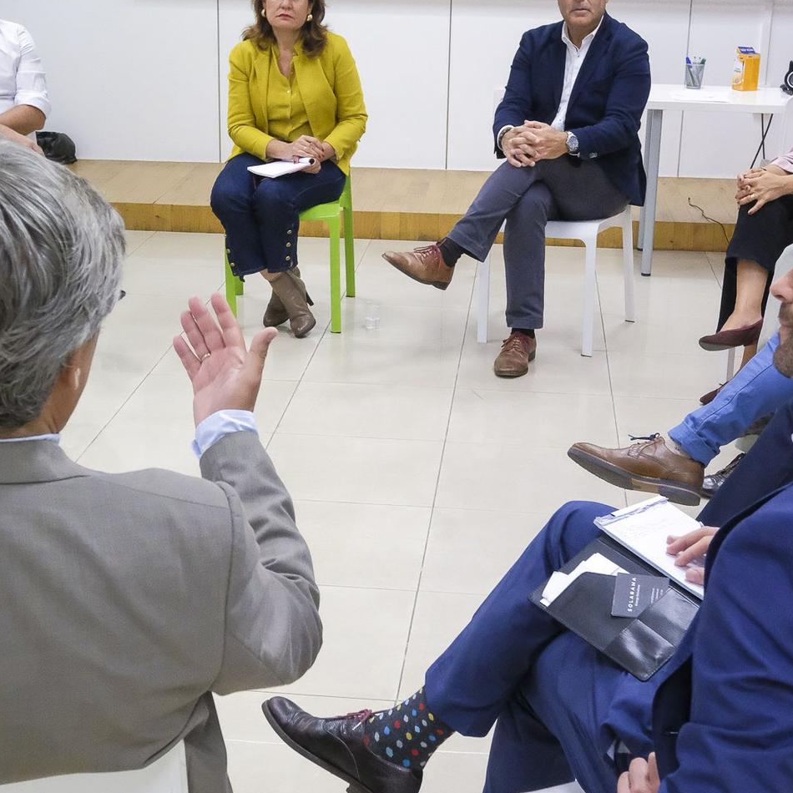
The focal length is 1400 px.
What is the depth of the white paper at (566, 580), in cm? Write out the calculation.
Opposite edges: (538, 603), (619, 566)
Actual size ≈ 12.0 cm
Size in pixels = √((619 − 538)² + (603 − 566)²) = 89 px
Depth = focal length × actual size / size in pixels = 1400 × 12.0 / 89 = 188.8 cm
